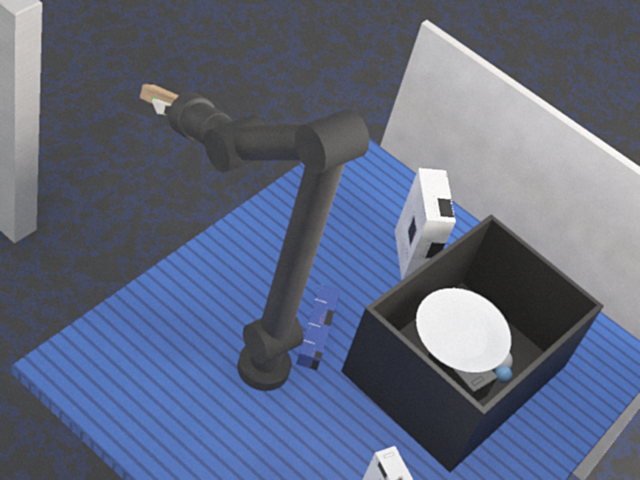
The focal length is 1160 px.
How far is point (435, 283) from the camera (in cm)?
242.0
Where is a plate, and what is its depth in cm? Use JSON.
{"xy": [463, 330], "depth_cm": 229.2}
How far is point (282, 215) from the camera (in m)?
2.605
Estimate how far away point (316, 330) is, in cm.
236.5
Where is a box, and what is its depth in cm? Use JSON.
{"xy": [318, 327], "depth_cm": 237.1}
